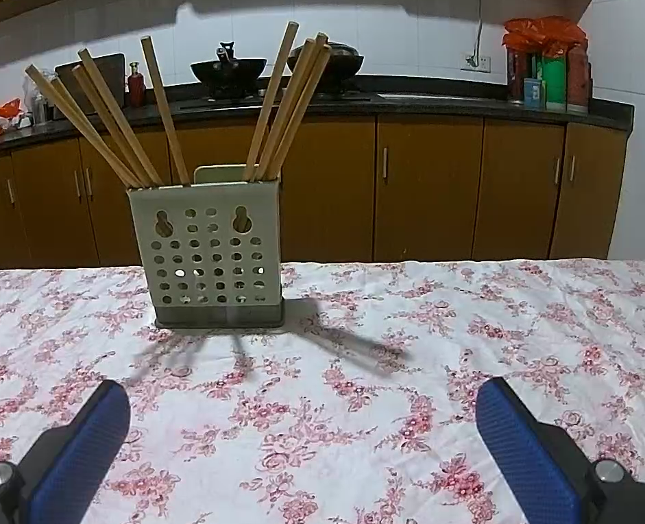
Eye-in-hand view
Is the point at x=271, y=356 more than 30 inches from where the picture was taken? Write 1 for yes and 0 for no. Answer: 0
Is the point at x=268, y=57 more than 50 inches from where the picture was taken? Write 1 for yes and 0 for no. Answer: 1
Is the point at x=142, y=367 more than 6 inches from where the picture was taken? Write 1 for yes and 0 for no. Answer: 1
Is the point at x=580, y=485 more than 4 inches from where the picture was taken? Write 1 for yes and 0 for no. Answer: 0
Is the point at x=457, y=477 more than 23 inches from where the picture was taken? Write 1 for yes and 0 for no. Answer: 0
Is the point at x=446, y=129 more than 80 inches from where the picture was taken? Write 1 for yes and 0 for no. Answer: 0
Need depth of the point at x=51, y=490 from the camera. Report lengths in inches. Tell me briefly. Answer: Close to 2.5 inches.
